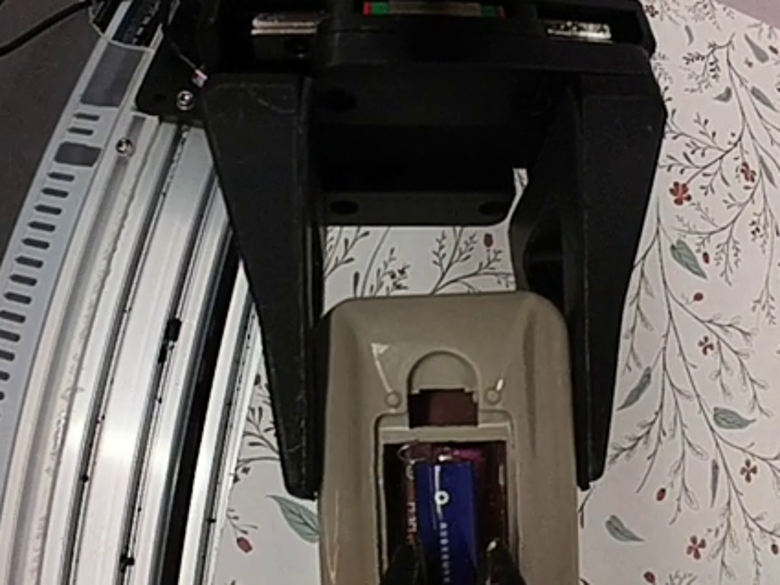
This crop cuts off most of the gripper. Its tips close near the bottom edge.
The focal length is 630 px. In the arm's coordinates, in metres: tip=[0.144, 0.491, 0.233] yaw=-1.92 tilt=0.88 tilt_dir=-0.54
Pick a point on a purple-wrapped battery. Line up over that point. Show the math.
Purple-wrapped battery: pixel (445, 494)
Spot straight below the gripper: (449, 566)
Offset right in the image: about 0.000 m
Offset up in the image: about 0.012 m
Image right, in the arm's axes = (cos(yaw), sin(yaw)) = (cos(-1.92), sin(-1.92)) = (-0.342, -0.940)
Image up, in the arm's axes = (-sin(yaw), cos(yaw)) = (0.940, -0.342)
Move = offset right * image right + offset up * image up = 0.000 * (-0.342, -0.940) + 0.012 * (0.940, -0.342) = (0.011, -0.004) m
Goal = tip + move = (0.144, 0.491) + (0.011, -0.004) = (0.155, 0.487) m
Distance to move = sqrt(0.011^2 + (-0.004)^2) = 0.012 m
Lined up already (within 0.02 m)? 0.012 < 0.02, so yes
